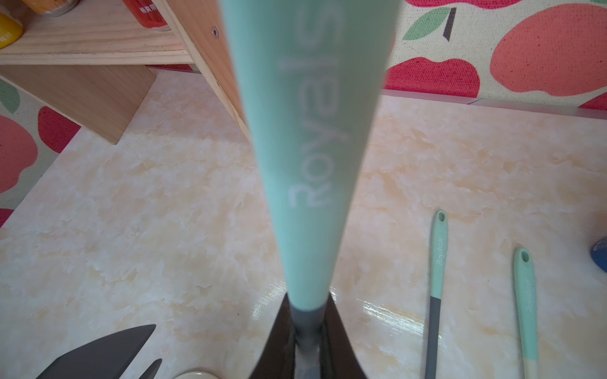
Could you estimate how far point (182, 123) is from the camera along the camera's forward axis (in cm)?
48.3

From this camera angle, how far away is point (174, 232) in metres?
0.379

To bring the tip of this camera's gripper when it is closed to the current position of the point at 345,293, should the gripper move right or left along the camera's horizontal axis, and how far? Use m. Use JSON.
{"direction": "right", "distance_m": 0.056}

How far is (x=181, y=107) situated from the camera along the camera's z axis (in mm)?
504

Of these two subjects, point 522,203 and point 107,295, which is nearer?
point 522,203

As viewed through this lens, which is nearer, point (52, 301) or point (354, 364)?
point (354, 364)

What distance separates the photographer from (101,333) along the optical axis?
33.1cm

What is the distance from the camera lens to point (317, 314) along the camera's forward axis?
70 millimetres

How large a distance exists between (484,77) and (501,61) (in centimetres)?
2.8

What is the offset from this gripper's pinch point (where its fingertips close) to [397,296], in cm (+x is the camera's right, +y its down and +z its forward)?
(12.4, 9.2, 19.0)

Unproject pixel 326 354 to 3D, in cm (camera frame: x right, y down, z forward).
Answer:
(0.7, 5.1, 6.8)

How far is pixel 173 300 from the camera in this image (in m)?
0.332

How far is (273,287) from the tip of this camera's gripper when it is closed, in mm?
245

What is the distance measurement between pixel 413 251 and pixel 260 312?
235 millimetres

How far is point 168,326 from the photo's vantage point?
0.319 metres

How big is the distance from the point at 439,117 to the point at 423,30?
13.6 centimetres

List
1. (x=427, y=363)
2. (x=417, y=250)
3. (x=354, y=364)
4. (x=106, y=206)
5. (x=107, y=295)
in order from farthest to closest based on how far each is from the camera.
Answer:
(x=106, y=206) → (x=107, y=295) → (x=417, y=250) → (x=427, y=363) → (x=354, y=364)

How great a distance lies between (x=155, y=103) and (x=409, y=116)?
58.3cm

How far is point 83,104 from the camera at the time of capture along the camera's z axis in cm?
42.2

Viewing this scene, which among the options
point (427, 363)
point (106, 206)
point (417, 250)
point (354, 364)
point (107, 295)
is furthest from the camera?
point (106, 206)

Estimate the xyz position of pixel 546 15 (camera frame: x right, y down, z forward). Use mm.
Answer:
(323, -209, 283)

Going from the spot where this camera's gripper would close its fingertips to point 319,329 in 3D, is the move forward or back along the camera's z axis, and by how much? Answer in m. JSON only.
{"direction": "back", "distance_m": 0.020}

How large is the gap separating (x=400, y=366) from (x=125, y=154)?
2.032 ft

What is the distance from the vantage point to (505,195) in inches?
12.29

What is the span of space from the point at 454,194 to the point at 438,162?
54mm

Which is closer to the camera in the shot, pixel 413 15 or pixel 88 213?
pixel 413 15

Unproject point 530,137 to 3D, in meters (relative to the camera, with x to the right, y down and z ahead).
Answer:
(0.362, -0.067, 0.340)
